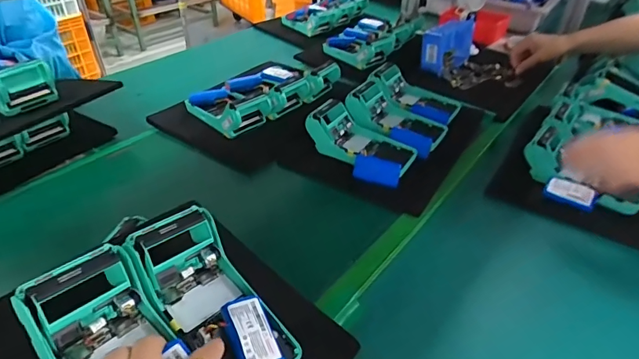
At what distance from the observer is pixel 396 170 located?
0.59 metres

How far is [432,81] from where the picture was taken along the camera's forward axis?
927mm

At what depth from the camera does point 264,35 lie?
4.023ft

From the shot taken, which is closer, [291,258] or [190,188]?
[291,258]

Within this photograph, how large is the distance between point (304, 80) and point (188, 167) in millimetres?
255

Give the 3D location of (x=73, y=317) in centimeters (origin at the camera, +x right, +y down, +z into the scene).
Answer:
(-17.9, 10.1, 30.5)

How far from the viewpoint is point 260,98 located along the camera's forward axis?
2.257 ft

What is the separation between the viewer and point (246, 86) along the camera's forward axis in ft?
2.60

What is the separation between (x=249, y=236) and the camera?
602 mm

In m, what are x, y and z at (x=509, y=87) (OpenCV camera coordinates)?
(0.411, -0.198, 0.883)

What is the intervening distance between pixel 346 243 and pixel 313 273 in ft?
0.20

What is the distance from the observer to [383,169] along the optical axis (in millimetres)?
595

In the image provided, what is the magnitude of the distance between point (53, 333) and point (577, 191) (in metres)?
0.64

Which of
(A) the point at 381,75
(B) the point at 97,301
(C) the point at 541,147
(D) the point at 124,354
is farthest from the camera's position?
(A) the point at 381,75

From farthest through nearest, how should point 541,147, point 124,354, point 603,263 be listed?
point 541,147
point 603,263
point 124,354

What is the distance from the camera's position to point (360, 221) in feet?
1.90

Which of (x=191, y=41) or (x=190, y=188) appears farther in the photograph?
(x=191, y=41)

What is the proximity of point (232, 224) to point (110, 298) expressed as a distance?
294 millimetres

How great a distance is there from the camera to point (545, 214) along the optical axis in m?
0.61

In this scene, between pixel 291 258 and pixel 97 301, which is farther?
pixel 291 258

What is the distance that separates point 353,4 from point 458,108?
566mm

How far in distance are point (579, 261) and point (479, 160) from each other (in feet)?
0.69

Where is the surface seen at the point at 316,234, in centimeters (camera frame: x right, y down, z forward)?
(-0.4, 7.7, 58.3)
